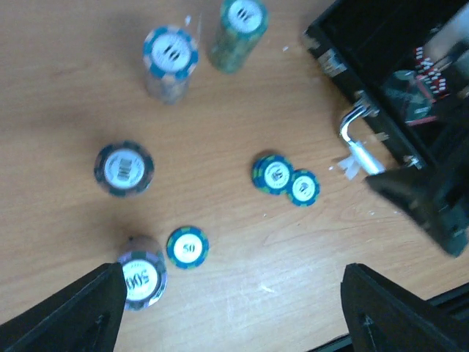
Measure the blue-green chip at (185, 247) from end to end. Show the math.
Actual size ~ 3.9 cm
Edge pixels: (167, 251), (208, 243)
Size in the image = sqrt((208 - 167)**2 + (251 - 243)**2) = 42 px
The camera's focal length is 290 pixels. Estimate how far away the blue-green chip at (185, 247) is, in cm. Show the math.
Depth = focal length * actual size / size in the image = 290 * 3.9 / 42 = 26.9 cm
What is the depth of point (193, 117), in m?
0.28
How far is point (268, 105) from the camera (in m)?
0.30
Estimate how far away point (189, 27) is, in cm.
28.0
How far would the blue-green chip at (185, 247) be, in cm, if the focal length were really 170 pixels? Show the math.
Depth = focal length * actual size / size in the image = 170 * 3.9 / 42 = 15.8 cm
